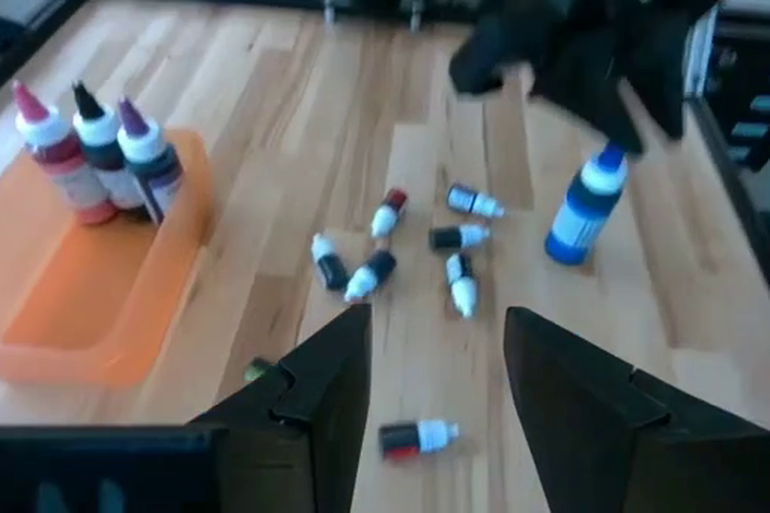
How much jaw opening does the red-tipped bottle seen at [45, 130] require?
About 2.8 cm.
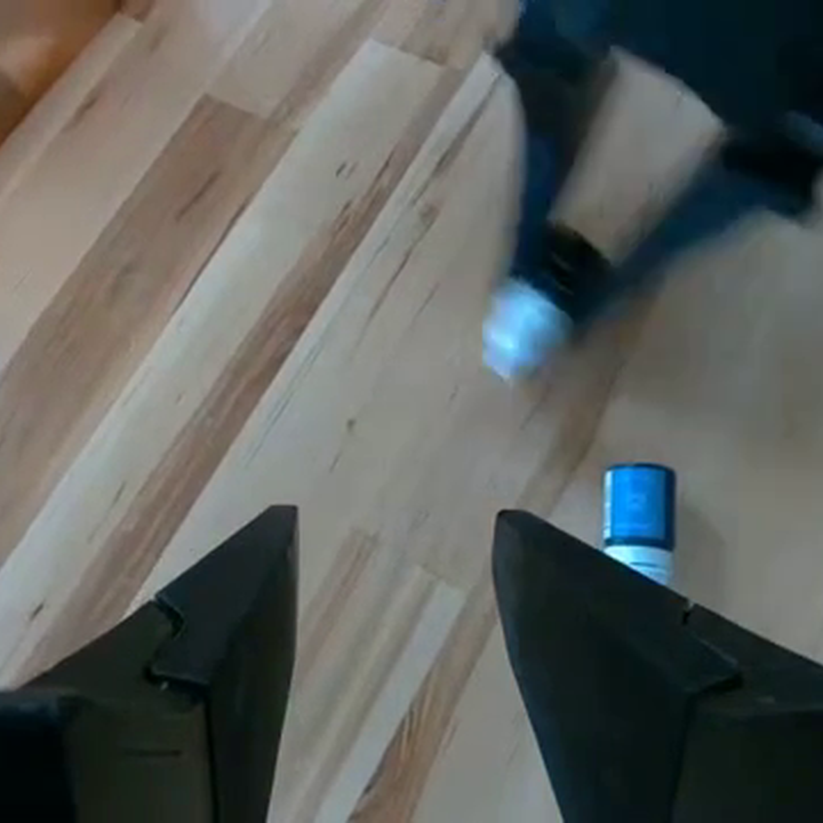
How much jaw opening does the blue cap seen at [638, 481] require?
About 1.8 cm.
